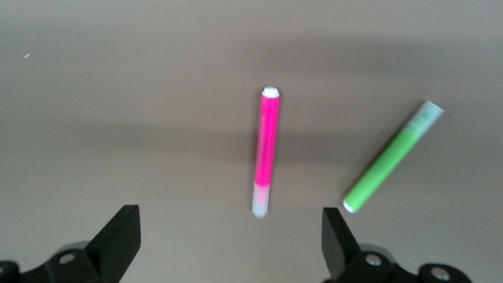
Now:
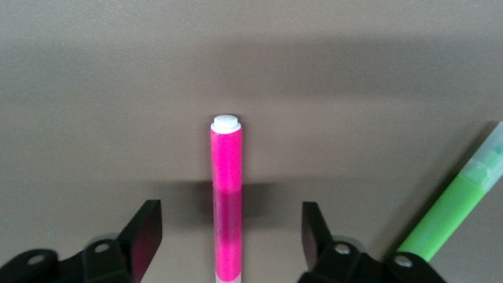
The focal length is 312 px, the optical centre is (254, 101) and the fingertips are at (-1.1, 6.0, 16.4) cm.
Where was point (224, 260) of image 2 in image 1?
[261, 174]
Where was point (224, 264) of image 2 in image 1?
[261, 176]
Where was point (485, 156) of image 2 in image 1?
[418, 120]
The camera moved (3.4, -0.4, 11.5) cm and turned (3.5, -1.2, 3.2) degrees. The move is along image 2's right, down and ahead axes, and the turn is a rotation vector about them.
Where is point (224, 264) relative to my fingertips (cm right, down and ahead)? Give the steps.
Same point in image 1: (261, 176)
Lens distortion: small
Without the rotation = (261, 176) rotated by (-3.5, 1.2, -3.2) degrees = (273, 196)
Disparity in y = 196 - 264 = -68 px
Pixels from centre = 196 - 101 = 95 px
Depth = (focal length * move down - pixels from centre * move ahead) / disparity = (312 * (-0.4) - 95 * 11.5) / (-68) = (-124.8 - 1092.5) / (-68) = -1217.3 / (-68) = 17.9 cm
Right of the camera = (x - centre x) * depth / focal length = (224 - 254) * 17.9 / 312 = -1.7 cm
Down from the camera = (y - centre y) * depth / focal length = (264 - 101) * 17.9 / 312 = 9.4 cm
Offset = (right, down, depth) - fingertips = (-1.7, 9.4, 17.9) - (-1.1, 6.0, 16.4) = (-0.6, 3.4, 1.5) cm
Between the fingers? no
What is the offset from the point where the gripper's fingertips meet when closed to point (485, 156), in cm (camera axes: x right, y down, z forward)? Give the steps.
Same point in image 1: (418, 120)
Lens distortion: small
Without the rotation = (418, 120) rotated by (-3.5, 1.2, -3.2) degrees = (429, 130)
Disparity in x = 429 - 485 = -56 px
Pixels from centre = 429 - 254 = 175 px
Depth = (focal length * move right - pixels from centre * move ahead) / disparity = (312 * 3.4 - 175 * 11.5) / (-56) = (1060.8 - 2012.5) / (-56) = -951.7 / (-56) = 17.0 cm
Right of the camera ~ 12.8 cm
Down from the camera ~ 3.0 cm
Offset = (right, down, depth) - fingertips = (12.8, 3.0, 17.0) - (-1.1, 6.0, 16.4) = (13.9, -3.0, 0.6) cm
Between the fingers? no
